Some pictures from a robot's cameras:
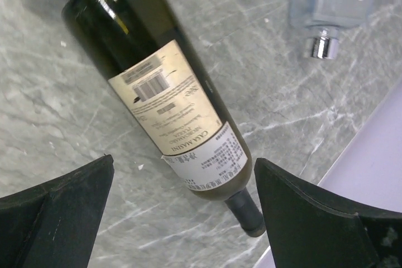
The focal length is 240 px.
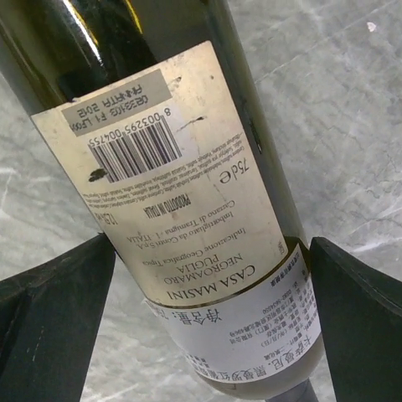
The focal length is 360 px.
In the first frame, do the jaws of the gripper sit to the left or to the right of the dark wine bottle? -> Right.
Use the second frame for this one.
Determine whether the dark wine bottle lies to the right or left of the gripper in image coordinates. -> Left.
